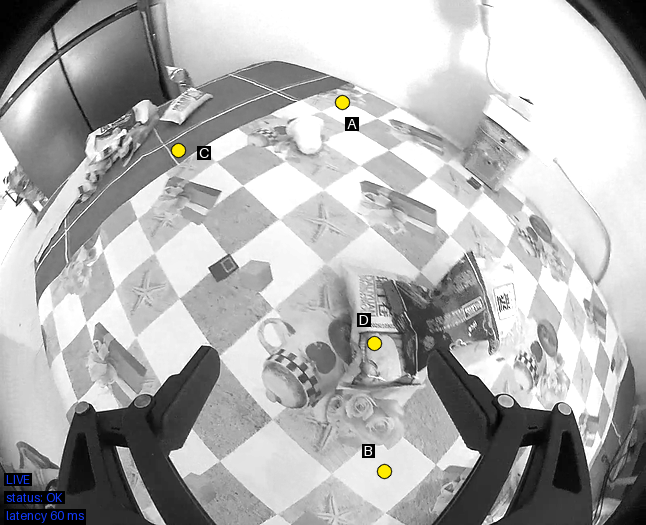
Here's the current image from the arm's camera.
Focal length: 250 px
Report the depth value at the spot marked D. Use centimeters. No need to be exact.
16 cm.

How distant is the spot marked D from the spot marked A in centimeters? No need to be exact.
39 cm.

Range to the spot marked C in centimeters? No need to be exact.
29 cm.

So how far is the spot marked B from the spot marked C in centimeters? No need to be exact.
45 cm.

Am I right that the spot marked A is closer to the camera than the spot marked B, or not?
No.

